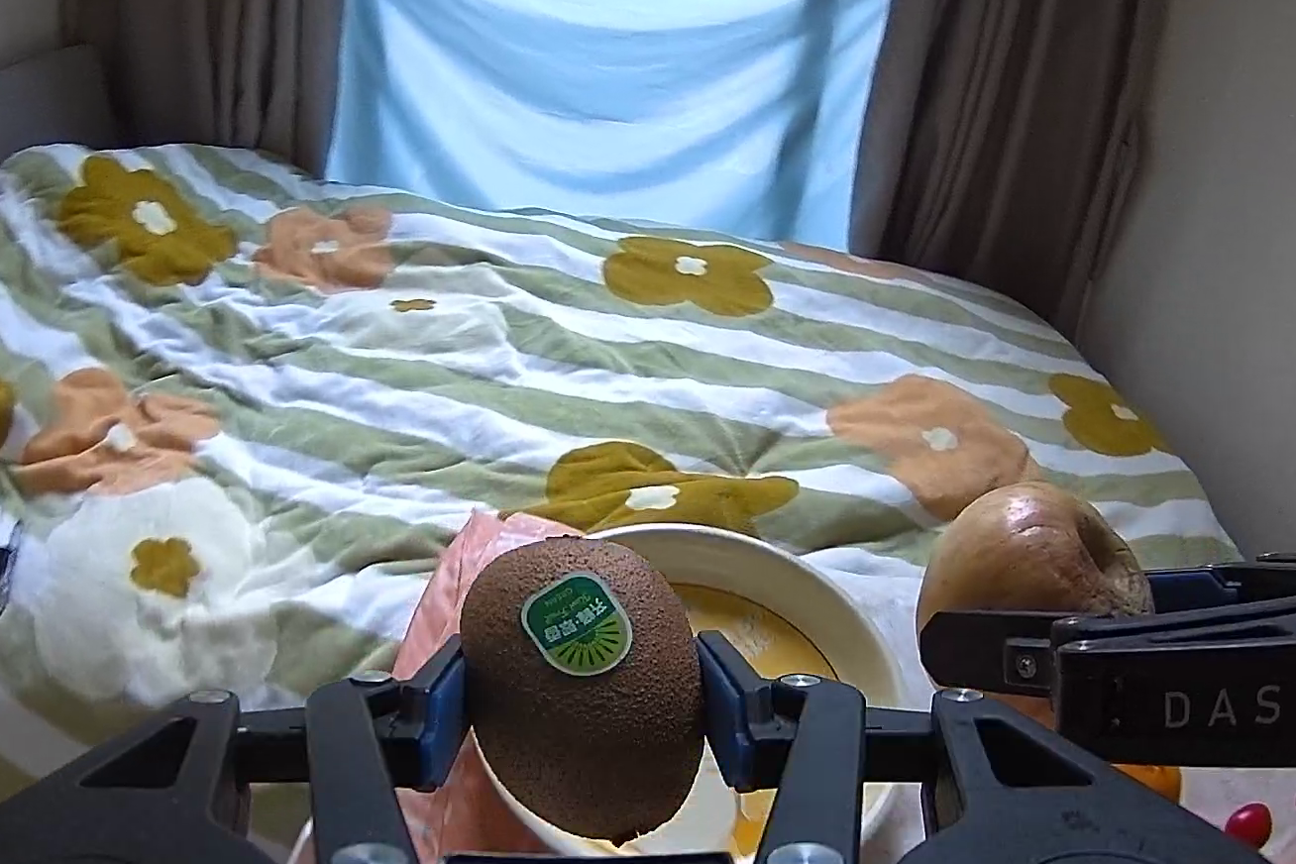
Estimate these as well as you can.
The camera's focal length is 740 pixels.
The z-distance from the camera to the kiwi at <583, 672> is 123 millimetres.
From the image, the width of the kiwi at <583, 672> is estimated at 42 millimetres.
